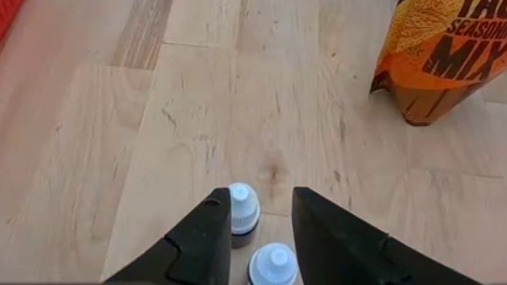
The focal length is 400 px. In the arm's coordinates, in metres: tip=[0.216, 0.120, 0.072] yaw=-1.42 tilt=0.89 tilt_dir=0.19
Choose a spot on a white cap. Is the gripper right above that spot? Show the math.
White cap: at (246, 207)
Where the gripper would land: (257, 245)
Error right in the picture ≈ -0.004 m
Error up in the picture ≈ 0.013 m
Picture right, in the arm's axes = (cos(yaw), sin(yaw)) = (cos(-1.42), sin(-1.42)) = (0.150, -0.989)
Picture up, in the arm's axes = (-sin(yaw), cos(yaw)) = (0.989, 0.150)
Move = error right × picture right + error up × picture up = -0.004 × (0.150, -0.989) + 0.013 × (0.989, 0.150) = (0.012, 0.006) m
New position = tip + move = (0.216, 0.120) + (0.012, 0.006) = (0.228, 0.126) m
Length of the move = √(0.012² + 0.006²) = 0.013 m
Lined up (within 0.02 m)? 0.013 < 0.02, so yes
